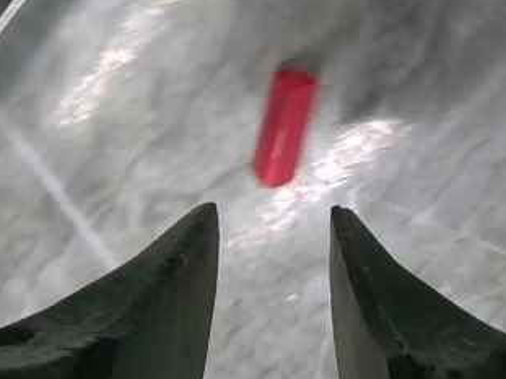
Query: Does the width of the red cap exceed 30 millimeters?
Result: No.
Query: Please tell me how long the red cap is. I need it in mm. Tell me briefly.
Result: I'd put the red cap at 33 millimeters.
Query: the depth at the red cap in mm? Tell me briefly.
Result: The camera is 166 millimeters from the red cap.
